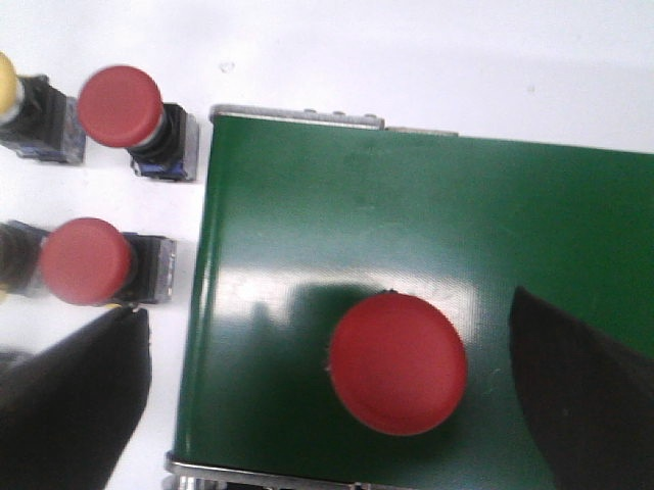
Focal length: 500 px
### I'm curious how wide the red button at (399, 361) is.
I'd put it at 1.4 inches.

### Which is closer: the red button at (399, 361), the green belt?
The red button is closest.

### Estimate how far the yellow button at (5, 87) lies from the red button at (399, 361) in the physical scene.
I get 8.5 inches.

